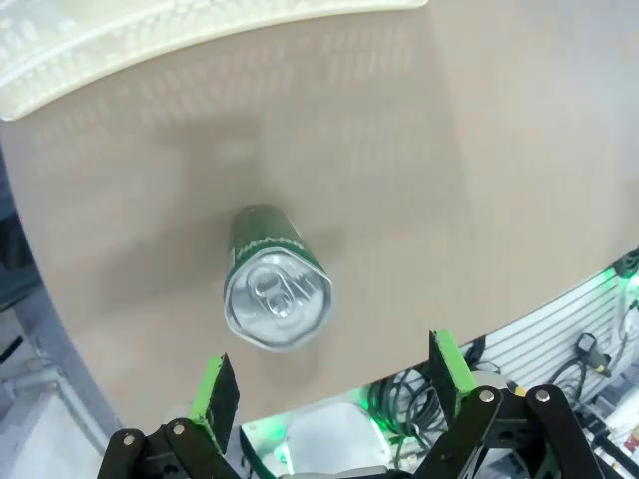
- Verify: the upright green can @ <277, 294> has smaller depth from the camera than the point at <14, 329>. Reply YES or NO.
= YES
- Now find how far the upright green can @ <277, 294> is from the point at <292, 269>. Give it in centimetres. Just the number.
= 1.4
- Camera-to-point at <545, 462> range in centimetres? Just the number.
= 7.2
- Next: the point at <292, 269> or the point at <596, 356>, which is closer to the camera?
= point at <292, 269>
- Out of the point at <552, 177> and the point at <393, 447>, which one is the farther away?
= point at <393, 447>
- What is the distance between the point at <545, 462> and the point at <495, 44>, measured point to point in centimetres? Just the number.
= 36.5
